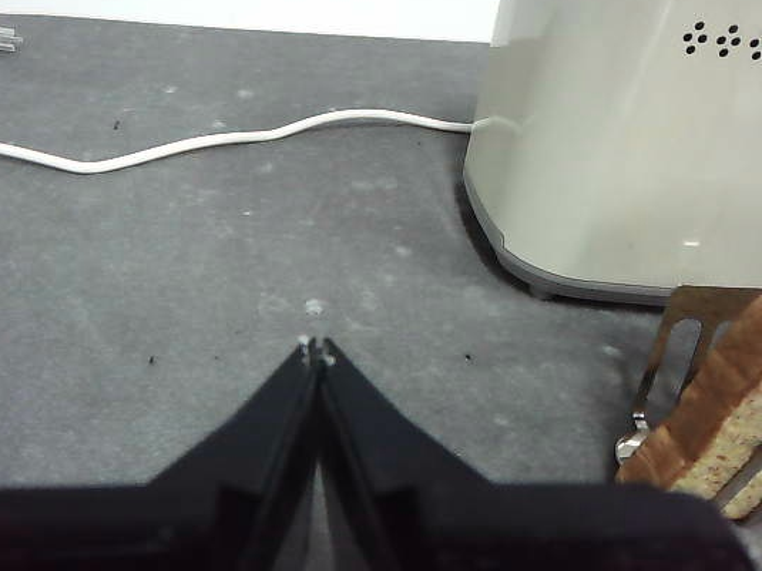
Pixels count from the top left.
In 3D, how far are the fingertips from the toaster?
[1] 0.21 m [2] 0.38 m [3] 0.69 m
1
